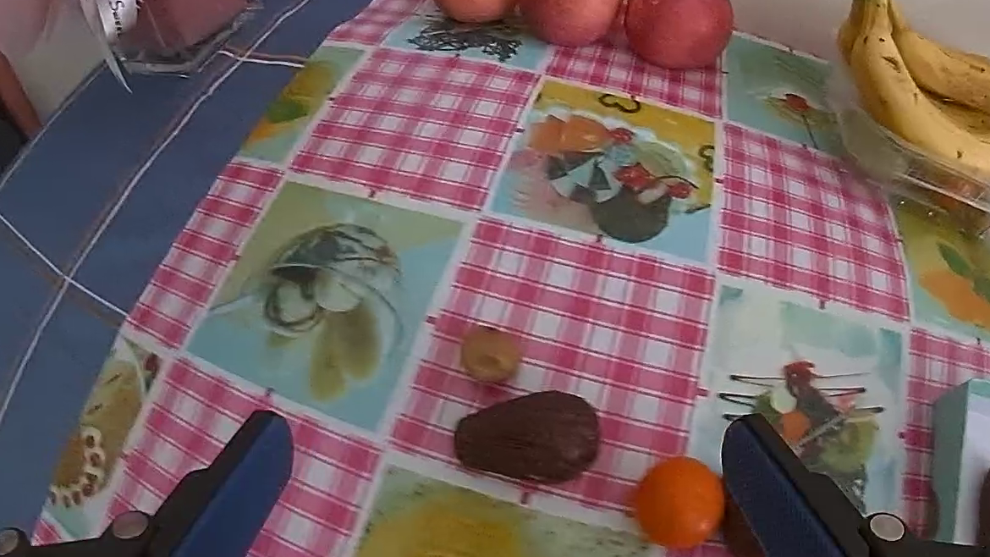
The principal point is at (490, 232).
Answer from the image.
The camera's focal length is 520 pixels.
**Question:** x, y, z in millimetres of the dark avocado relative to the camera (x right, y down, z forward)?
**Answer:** [9, 64, 182]

